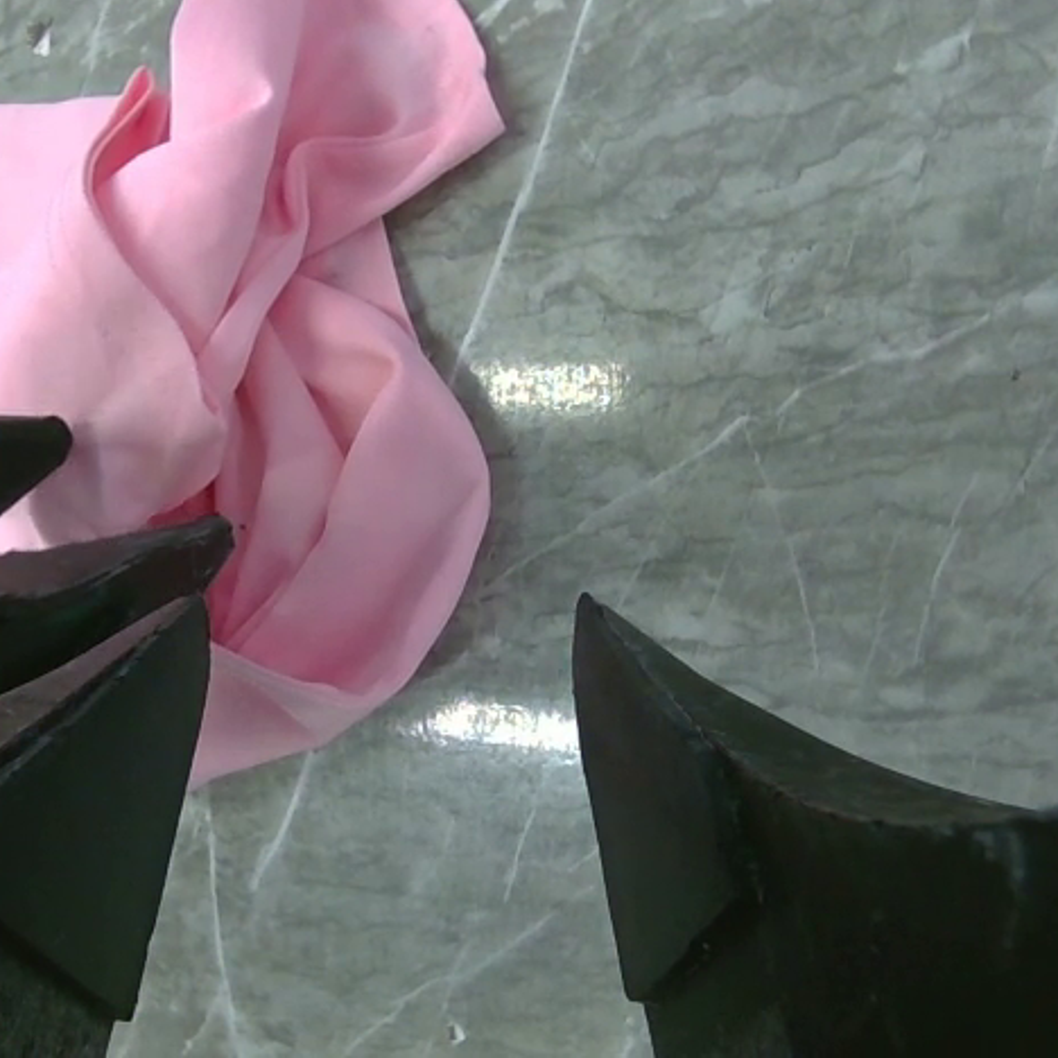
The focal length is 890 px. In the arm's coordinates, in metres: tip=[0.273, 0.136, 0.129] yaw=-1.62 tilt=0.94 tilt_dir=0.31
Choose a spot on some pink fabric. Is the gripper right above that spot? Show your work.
Pink fabric: pixel (157, 267)
Where the gripper would land: (585, 570)
Gap right in the picture ~ -0.098 m
Gap up in the picture ~ 0.082 m
Picture right, in the arm's axes = (cos(yaw), sin(yaw)) = (cos(-1.62), sin(-1.62)) = (-0.049, -0.999)
Picture up, in the arm's axes = (-sin(yaw), cos(yaw)) = (0.999, -0.049)
Move = gap right * picture right + gap up * picture up = -0.098 * (-0.049, -0.999) + 0.082 * (0.999, -0.049) = (0.087, 0.094) m
Goal = tip + move = (0.273, 0.136) + (0.087, 0.094) = (0.360, 0.230) m
Distance to move = sqrt(0.087**2 + 0.094**2) = 0.128 m
Lined up (within 0.02 m)? 0.128 >= 0.02, so no
